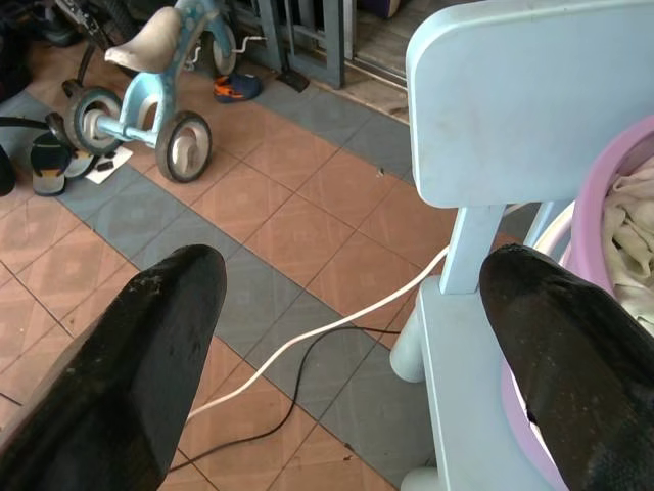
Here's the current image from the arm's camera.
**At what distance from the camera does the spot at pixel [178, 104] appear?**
~1171 mm.

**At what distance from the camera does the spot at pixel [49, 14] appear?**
~1263 mm.

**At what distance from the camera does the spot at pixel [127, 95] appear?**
~1011 mm.

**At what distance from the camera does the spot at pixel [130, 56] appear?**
~927 mm.

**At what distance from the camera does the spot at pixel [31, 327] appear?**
~891 mm.

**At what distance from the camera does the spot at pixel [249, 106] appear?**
~1150 mm.

